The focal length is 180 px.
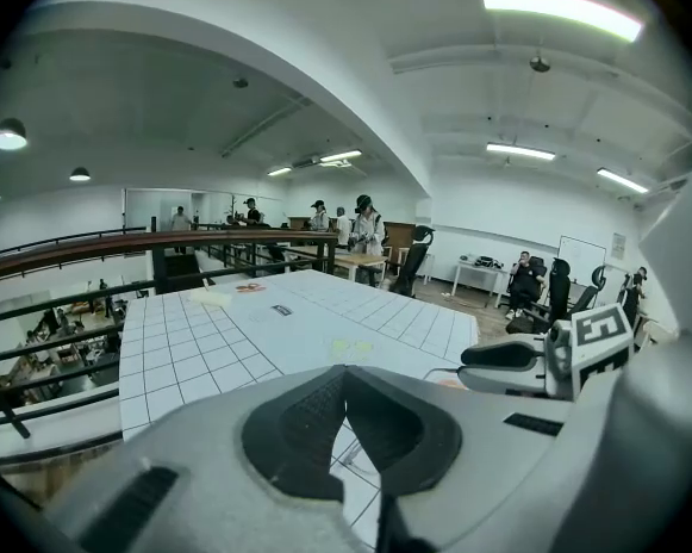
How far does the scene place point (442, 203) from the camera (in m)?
3.83

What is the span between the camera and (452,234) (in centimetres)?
387.3

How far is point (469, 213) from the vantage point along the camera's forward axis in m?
3.55

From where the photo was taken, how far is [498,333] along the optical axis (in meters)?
1.98

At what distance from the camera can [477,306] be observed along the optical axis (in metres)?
2.86

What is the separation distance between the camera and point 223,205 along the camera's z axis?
4137mm

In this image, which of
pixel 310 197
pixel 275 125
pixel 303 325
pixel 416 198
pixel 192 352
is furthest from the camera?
pixel 310 197

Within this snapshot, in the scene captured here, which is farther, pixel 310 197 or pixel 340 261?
pixel 310 197

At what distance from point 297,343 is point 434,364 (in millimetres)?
345

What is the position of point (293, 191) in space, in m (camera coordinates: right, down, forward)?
(-1.756, -2.880, 5.608)

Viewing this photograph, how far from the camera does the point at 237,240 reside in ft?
2.89

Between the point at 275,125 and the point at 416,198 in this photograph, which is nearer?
the point at 275,125

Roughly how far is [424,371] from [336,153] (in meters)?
4.21

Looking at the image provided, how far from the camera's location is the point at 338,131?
312.4 centimetres

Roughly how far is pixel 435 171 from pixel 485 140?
1.41m

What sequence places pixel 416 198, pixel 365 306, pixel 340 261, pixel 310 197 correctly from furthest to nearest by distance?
1. pixel 310 197
2. pixel 416 198
3. pixel 340 261
4. pixel 365 306

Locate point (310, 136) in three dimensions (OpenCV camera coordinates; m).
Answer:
(-0.770, -3.074, 3.327)

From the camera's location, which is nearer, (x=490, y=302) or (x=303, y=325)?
(x=303, y=325)

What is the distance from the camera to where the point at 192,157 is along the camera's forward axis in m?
3.10

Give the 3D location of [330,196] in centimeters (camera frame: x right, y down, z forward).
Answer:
(-45.5, -239.8, 508.3)

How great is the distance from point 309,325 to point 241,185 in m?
5.53

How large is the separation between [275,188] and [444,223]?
16.495ft

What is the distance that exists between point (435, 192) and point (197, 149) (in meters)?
5.96
